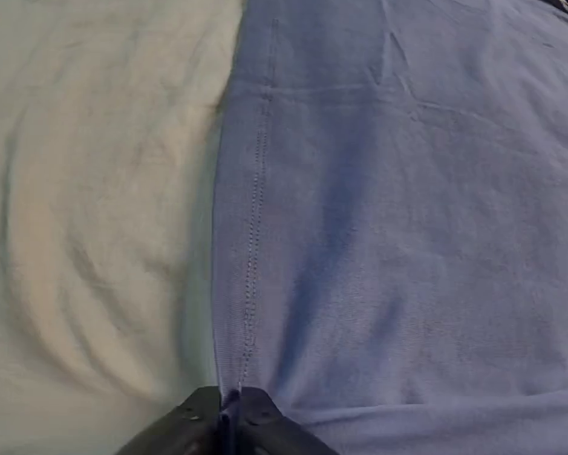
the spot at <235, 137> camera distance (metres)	0.173
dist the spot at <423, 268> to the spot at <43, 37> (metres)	0.280
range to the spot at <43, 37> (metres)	0.172
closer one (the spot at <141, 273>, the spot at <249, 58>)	spot at <141, 273>
